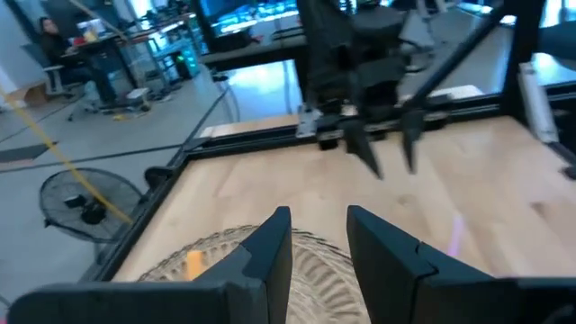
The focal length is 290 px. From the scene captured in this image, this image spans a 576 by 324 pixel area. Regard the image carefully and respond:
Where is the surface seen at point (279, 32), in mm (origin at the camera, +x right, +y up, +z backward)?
(-38, 450, -994)

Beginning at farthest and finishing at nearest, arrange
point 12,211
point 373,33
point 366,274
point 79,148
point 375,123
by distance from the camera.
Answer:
point 79,148
point 12,211
point 375,123
point 373,33
point 366,274

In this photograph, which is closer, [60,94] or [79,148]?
[79,148]

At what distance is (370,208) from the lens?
0.465 meters

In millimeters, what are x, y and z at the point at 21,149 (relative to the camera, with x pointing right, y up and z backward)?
(-3525, 193, -3776)

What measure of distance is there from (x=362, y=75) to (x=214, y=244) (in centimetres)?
33.5

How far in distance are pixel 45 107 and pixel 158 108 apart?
2.580 m

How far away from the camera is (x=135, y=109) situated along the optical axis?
4.127m

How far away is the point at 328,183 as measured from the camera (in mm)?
540

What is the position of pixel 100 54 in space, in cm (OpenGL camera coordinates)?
(-269.5, 156.0, -409.0)

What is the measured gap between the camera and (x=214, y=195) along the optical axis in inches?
23.03

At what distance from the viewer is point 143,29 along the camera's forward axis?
13.858 ft

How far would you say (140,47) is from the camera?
4349 mm

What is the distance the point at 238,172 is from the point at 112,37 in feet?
14.155

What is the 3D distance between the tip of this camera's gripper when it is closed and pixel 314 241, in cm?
33.4

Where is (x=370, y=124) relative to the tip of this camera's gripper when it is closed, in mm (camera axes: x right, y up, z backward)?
(98, 73, -285)

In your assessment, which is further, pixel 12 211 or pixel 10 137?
pixel 10 137

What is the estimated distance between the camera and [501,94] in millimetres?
578

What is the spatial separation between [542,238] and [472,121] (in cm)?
31.0

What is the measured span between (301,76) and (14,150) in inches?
181.21

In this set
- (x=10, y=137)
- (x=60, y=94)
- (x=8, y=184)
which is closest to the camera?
(x=8, y=184)

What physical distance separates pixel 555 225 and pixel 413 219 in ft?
0.554

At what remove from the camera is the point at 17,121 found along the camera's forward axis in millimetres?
4624

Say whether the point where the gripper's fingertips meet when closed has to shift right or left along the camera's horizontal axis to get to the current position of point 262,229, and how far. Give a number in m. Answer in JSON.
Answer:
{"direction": "left", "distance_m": 0.018}

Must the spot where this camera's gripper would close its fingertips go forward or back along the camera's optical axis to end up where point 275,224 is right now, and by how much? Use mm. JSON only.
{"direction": "back", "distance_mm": 21}

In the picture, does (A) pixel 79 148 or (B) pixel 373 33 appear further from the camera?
(A) pixel 79 148

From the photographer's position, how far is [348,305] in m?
0.339
